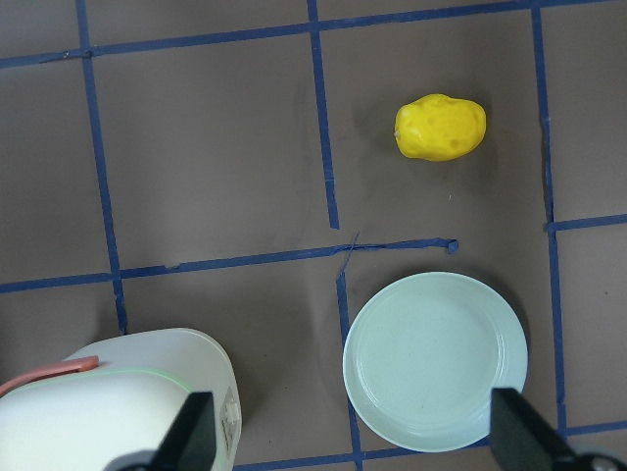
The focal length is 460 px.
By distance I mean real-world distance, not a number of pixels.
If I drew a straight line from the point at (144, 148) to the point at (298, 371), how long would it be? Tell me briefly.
roughly 0.30 metres
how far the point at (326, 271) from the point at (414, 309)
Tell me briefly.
Roughly 0.11 metres in a straight line.
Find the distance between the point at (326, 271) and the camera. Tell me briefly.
Close to 0.51 metres.
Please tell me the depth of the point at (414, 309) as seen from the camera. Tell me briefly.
Somewhere near 0.50 metres.
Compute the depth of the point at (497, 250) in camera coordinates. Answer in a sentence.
The camera is 0.51 metres from the point at (497, 250).
